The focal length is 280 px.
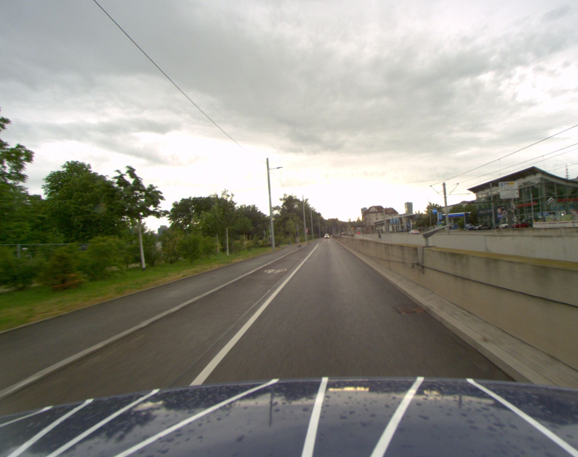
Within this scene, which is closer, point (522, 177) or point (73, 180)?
point (73, 180)

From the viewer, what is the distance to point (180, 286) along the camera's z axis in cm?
1085

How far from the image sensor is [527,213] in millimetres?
54743

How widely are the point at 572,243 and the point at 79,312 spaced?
1895 cm

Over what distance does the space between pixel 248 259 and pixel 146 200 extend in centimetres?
817

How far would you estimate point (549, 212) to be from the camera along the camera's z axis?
50.0 meters

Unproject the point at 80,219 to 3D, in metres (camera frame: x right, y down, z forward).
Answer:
(-28.97, -1.10, 44.57)

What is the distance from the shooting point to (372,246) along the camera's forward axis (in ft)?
46.3

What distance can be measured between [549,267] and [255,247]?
31.0 meters

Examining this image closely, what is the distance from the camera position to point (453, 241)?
24.4 m

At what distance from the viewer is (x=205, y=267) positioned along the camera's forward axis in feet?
57.0

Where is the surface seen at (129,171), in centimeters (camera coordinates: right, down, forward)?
(-815, -293, 1623)

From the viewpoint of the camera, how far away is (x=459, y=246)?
76.1 ft

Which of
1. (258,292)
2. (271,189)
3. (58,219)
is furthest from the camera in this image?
(58,219)

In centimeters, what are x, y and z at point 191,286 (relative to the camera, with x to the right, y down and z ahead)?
(-334, 209, 1054)

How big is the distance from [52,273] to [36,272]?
1.93m

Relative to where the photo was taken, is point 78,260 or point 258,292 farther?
point 78,260

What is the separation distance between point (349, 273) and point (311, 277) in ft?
5.49

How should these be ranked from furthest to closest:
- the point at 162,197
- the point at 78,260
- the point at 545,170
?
the point at 545,170, the point at 162,197, the point at 78,260

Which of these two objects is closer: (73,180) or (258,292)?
(258,292)

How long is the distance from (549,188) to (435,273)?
67.0m

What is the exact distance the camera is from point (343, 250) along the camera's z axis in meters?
26.6

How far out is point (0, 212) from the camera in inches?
328
